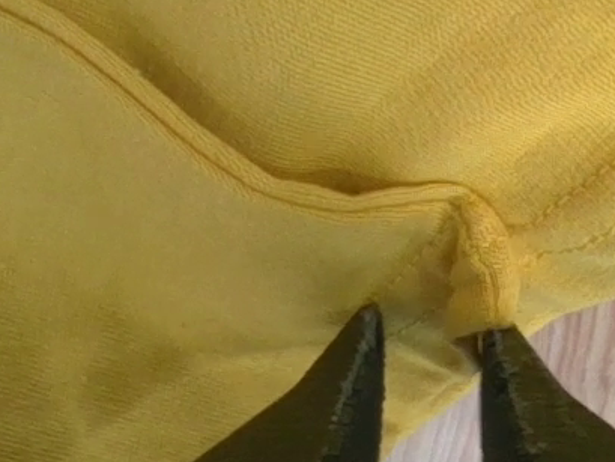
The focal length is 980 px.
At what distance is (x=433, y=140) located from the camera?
0.403 feet

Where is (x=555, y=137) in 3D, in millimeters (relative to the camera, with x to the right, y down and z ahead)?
(32, -12, 123)

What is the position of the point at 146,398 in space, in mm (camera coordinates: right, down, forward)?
(-24, 25, 155)

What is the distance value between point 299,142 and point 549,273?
43 mm

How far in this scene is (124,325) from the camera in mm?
145

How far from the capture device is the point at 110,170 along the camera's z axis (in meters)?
0.124

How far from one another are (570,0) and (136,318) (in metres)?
0.076

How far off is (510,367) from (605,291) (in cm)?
3.6

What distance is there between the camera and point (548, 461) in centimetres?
8.6

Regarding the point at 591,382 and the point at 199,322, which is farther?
the point at 591,382

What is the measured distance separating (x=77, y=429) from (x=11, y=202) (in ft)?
0.137

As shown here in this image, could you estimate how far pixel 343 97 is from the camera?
4.65 inches

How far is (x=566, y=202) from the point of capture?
0.432 feet

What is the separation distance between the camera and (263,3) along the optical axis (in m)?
0.108

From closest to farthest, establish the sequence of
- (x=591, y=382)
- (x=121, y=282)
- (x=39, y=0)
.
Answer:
(x=39, y=0), (x=121, y=282), (x=591, y=382)

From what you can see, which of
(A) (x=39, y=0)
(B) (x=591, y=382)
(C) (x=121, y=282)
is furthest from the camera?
(B) (x=591, y=382)

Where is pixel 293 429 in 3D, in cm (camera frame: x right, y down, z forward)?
(-0.1, 1.9, 9.6)

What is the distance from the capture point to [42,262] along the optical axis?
13.5 centimetres

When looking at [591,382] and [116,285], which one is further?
[591,382]

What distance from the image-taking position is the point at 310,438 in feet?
0.306

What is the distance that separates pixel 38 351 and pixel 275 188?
44mm
